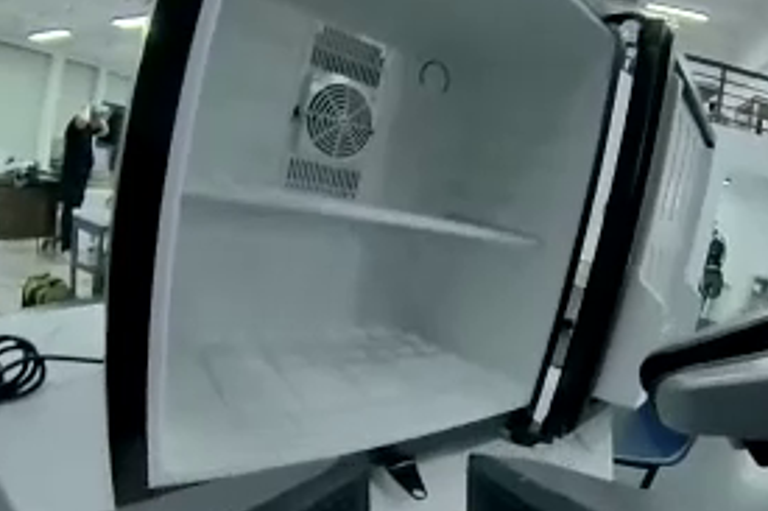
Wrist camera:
the round fan grille at (339,115) grip opening - 77 millimeters
